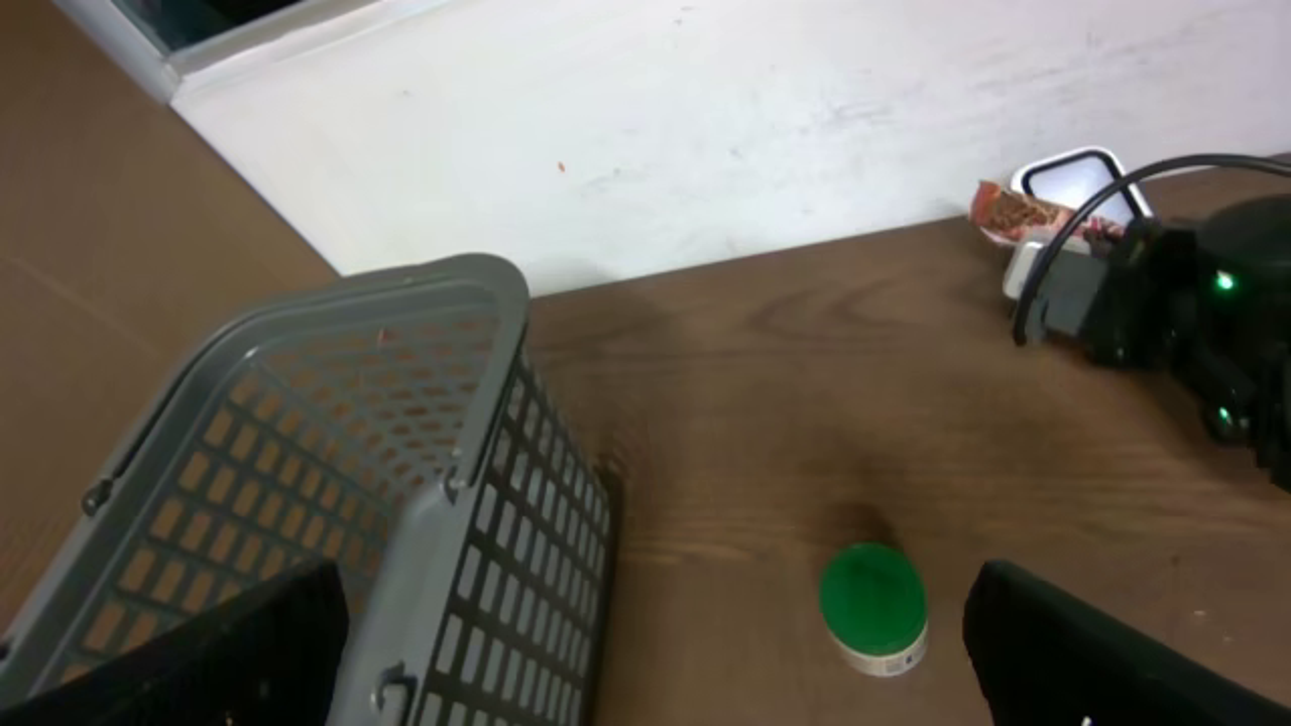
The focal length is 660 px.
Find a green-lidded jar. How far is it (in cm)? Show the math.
Pixel: (872, 585)
Endpoints: (826, 622), (924, 597)
Apparent size = √((924 - 826)² + (622 - 597)²) = 101 px
Physical size ≈ 6.3 cm
Depth = focal length × physical size / apparent size = 660 × 6.3 / 101 = 41.2 cm
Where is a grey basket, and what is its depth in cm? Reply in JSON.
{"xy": [351, 436], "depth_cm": 57.8}
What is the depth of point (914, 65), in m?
0.554
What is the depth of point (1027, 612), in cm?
7.9
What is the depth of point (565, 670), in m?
0.448
